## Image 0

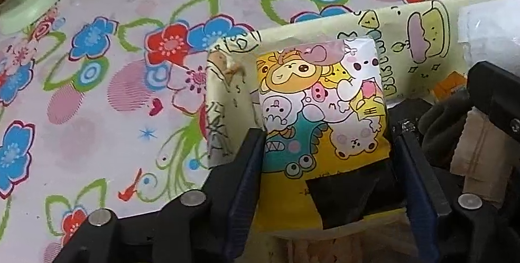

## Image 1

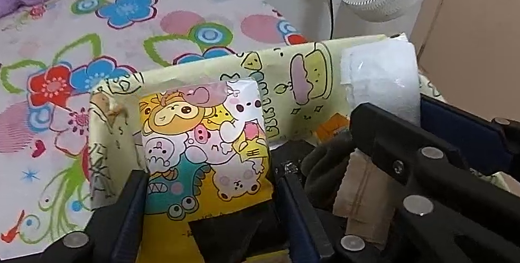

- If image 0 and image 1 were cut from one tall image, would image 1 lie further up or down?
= up
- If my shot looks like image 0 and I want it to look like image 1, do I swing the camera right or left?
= right
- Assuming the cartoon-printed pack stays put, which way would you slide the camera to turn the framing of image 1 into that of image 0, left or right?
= left
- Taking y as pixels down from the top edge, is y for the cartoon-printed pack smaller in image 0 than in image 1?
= yes
